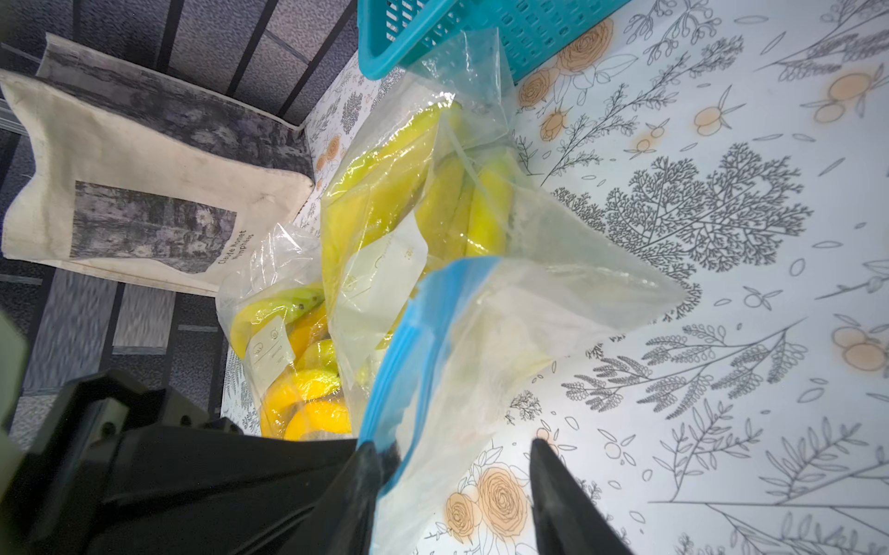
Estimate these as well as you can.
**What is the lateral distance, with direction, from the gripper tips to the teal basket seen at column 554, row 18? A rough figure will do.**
Right by 0.07 m.

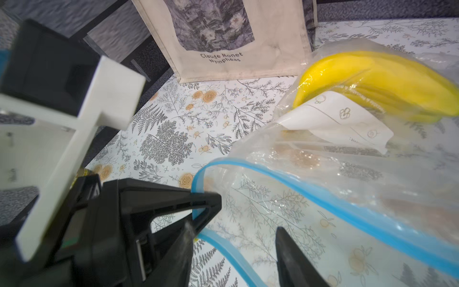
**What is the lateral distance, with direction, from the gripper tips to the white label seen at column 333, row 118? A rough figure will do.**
Right by 0.11 m.

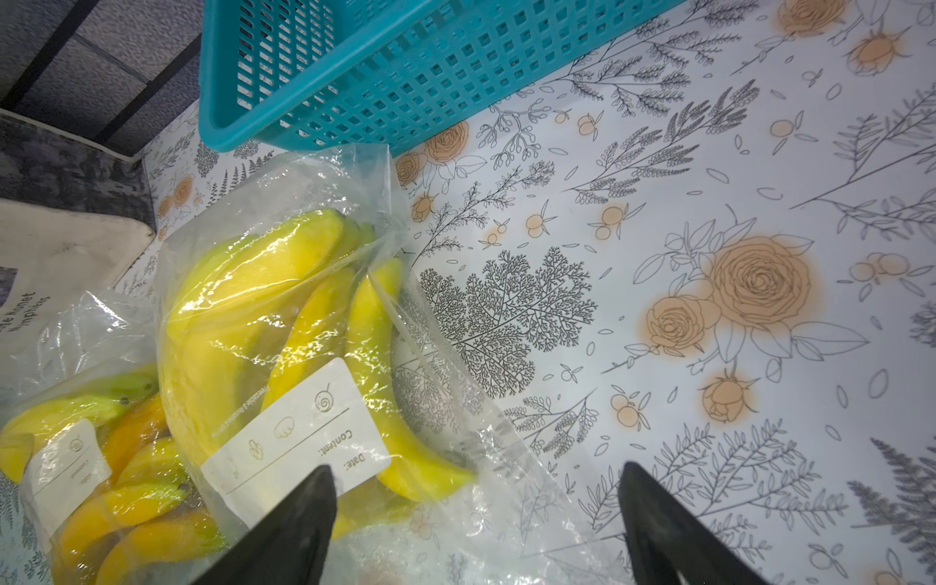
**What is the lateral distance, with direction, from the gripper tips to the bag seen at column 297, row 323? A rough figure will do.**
Left by 0.10 m.

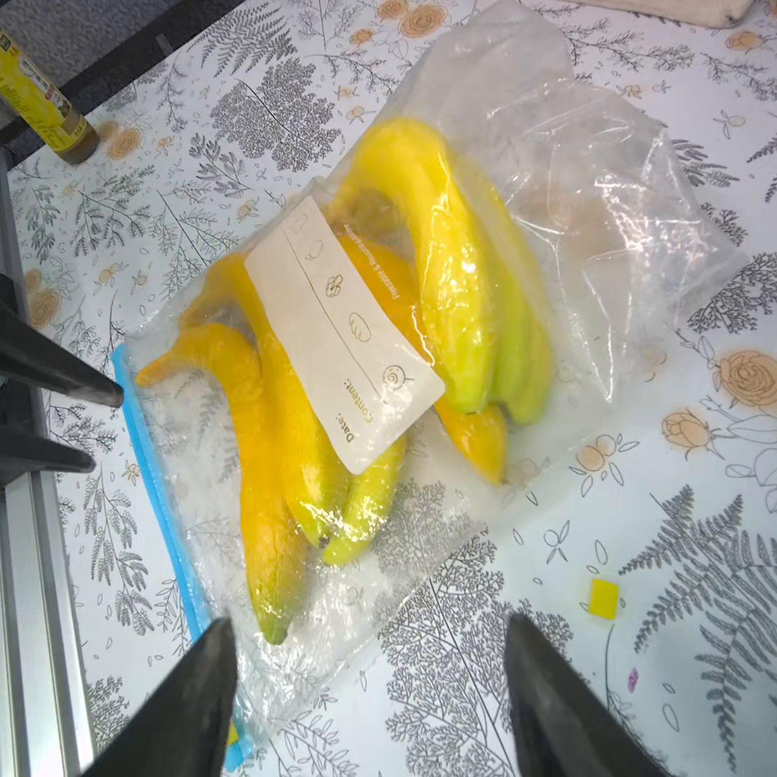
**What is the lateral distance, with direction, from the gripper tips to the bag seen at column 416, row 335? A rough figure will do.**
Right by 0.02 m.

